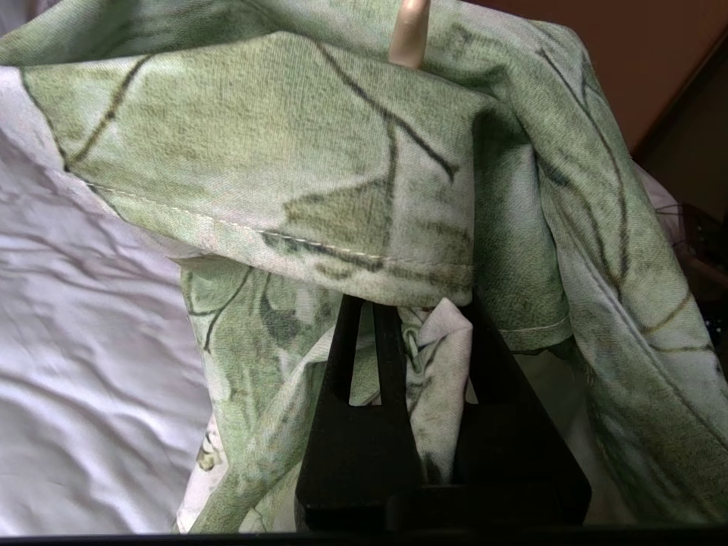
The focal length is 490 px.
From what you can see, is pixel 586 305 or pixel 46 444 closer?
pixel 586 305

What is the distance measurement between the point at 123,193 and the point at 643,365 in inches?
5.30

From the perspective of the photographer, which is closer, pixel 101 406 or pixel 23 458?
pixel 23 458

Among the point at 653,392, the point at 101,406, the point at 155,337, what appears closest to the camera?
the point at 653,392

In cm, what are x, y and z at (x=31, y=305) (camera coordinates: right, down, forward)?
(-31.2, 3.1, 45.1)

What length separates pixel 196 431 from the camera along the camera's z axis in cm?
42.4

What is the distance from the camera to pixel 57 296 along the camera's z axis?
46.9 centimetres

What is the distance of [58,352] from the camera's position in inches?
16.75

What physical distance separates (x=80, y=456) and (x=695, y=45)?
2.308 metres

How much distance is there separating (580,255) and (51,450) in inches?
15.67

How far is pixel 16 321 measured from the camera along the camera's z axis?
17.01 inches

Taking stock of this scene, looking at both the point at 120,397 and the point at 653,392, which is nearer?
the point at 653,392

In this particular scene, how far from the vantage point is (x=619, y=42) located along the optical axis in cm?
194.4

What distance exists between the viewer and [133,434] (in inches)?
15.61

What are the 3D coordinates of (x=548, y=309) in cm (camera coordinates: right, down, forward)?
(5.2, 1.0, 13.9)

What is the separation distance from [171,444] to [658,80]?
2.245m

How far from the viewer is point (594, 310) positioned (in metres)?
0.128

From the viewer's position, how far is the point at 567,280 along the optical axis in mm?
134

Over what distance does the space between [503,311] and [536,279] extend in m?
0.013

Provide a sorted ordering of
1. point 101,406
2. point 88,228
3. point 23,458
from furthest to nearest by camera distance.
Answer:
point 88,228
point 101,406
point 23,458

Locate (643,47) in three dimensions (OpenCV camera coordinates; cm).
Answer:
(109.0, -88.1, 191.9)

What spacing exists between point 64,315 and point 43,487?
0.566 ft

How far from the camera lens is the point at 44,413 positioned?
1.245ft
